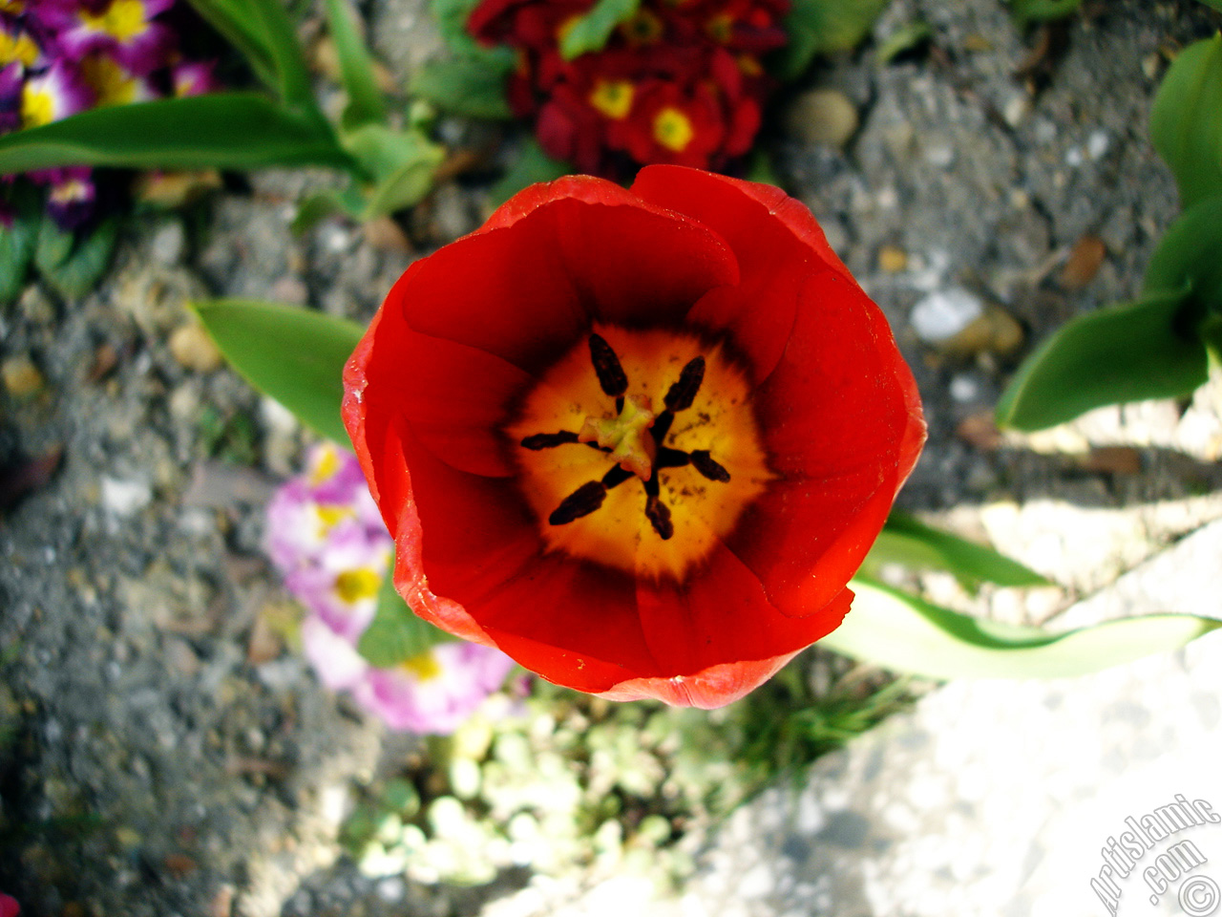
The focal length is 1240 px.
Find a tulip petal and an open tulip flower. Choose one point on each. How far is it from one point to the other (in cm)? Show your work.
Tulip petal: pixel (563, 271), depth ≈ 16.3 cm
Open tulip flower: pixel (632, 431), depth ≈ 16.8 cm
Gap in the image plane ≈ 2.3 cm
Depth gap = 16.8 - 16.3 = 0.5 cm
Total distance = sqrt(gap in the image plane^2 + depth gap^2) = sqrt(2.3^2 + 0.5^2) = 2.4 cm
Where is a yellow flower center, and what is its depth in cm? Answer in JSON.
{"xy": [672, 443], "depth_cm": 18.1}
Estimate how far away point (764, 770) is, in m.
0.23
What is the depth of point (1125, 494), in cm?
22.3
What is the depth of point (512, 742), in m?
0.23
